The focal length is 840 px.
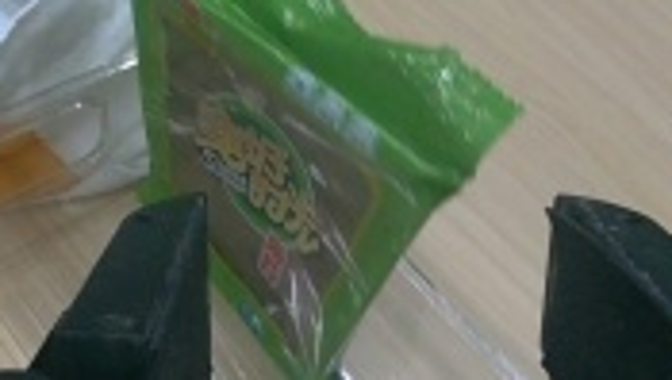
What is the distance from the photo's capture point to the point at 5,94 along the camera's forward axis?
244 millimetres

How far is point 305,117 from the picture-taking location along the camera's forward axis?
19.7 centimetres

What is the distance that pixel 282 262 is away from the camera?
24.3cm

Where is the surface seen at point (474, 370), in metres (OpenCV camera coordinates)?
(0.051, 0.068, 0.313)

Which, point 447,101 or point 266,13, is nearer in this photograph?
point 447,101

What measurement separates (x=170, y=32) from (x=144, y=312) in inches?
6.19

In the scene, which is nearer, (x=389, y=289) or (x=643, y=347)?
(x=643, y=347)

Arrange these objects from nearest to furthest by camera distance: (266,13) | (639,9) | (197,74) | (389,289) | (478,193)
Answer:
(266,13), (197,74), (389,289), (478,193), (639,9)

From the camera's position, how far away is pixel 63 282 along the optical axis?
302mm

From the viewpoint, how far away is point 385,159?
18.5cm

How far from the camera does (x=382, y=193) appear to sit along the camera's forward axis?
0.633 feet

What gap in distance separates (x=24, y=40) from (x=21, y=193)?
0.281 ft

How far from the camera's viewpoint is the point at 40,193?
31.2 centimetres

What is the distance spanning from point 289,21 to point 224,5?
1.9 cm

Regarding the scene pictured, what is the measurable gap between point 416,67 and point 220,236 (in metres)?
0.109

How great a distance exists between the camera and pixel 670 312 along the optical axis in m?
0.075

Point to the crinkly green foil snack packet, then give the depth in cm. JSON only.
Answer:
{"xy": [305, 182], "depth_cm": 21.2}

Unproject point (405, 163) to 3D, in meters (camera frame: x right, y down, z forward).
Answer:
(0.015, -0.006, 0.182)
